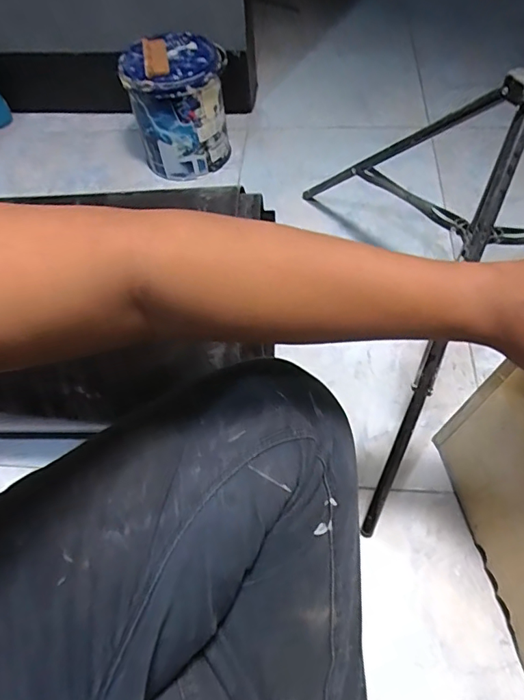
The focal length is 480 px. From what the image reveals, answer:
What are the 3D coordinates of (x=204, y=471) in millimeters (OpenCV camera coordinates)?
(-46, 99, 391)

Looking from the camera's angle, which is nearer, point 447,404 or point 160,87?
point 447,404

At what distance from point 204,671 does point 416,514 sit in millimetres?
309

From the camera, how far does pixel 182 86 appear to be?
836 mm

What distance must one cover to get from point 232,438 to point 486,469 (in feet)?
1.02

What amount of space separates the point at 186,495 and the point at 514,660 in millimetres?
416

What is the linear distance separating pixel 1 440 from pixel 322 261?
0.61m

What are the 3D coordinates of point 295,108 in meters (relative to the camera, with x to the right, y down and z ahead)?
(0.077, -0.546, 1.090)

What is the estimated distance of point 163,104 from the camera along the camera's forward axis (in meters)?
0.85

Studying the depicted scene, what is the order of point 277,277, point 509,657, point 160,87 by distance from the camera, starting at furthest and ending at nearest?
1. point 160,87
2. point 509,657
3. point 277,277

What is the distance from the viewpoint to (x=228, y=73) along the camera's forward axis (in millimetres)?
1043

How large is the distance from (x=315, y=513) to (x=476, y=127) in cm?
98.2

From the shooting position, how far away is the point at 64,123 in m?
1.17

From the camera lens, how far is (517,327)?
1.088ft

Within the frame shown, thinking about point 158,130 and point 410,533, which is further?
point 158,130

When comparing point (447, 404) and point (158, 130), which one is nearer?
point (447, 404)

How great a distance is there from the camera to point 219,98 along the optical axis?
3.035 ft

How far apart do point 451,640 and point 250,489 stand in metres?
0.34

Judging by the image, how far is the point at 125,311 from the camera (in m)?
0.28

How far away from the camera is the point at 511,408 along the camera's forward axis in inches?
19.31

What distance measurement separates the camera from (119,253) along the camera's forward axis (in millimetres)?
263

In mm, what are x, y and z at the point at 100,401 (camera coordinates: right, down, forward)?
(-184, 59, 551)

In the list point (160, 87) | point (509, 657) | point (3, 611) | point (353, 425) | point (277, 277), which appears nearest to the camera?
point (277, 277)
